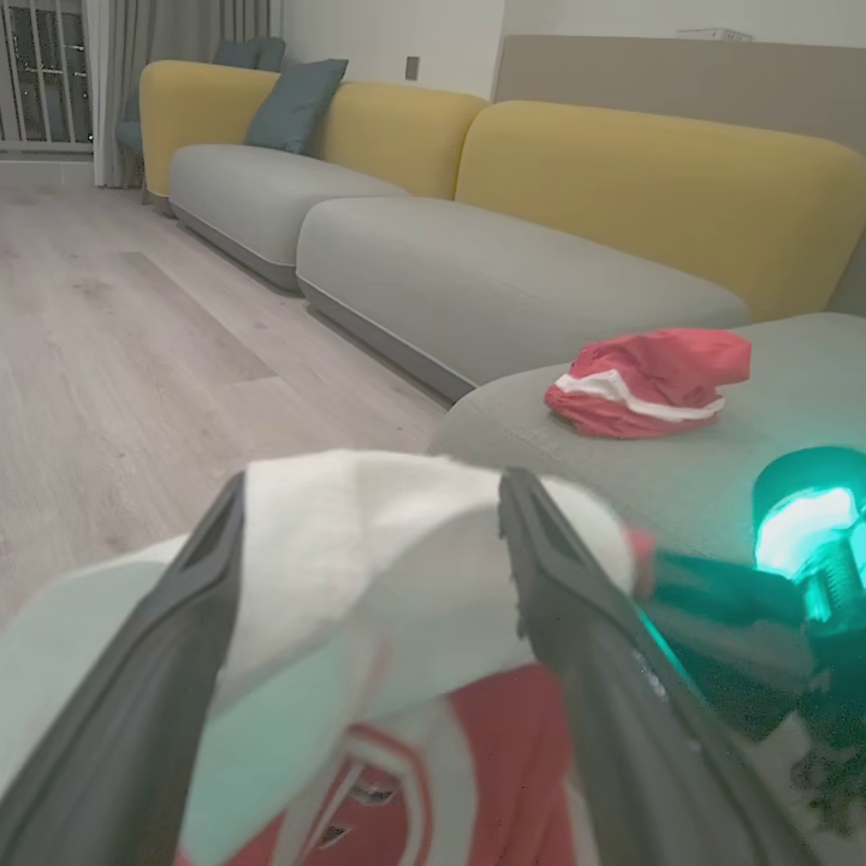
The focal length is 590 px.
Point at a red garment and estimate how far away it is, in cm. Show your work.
Location: (638, 392)
Opposite edges: (545, 401), (748, 368)
Span in pixels = sqrt((748 - 545)^2 + (401 - 368)^2) = 206 px
Physical span: about 20.0 cm
Distance from the camera = focal length * physical span / span in pixels = 590 * 20.0 / 206 = 57.3 cm
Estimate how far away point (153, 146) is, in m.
2.880
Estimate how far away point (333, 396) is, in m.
1.419
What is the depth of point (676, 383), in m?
0.607
